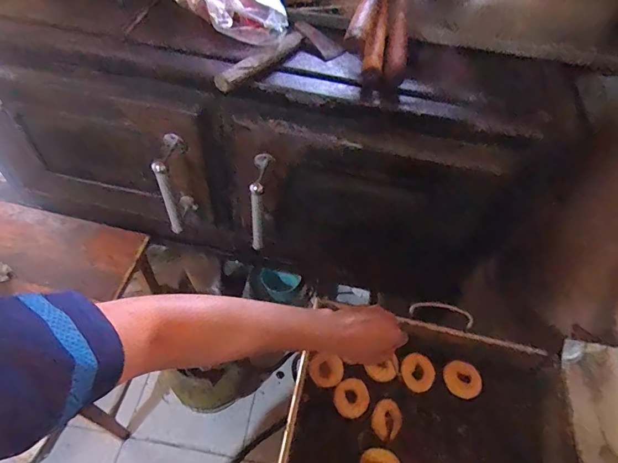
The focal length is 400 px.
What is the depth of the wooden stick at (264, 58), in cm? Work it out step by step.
Opposite edges: (216, 87), (303, 36)
True size ≈ 17.1 cm
Size in pixels = √((303 − 216)² + (87 − 36)²) = 101 px
Distance from the camera = focal length × true size / size in pixels = 400 × 17.1 / 101 = 67.7 cm
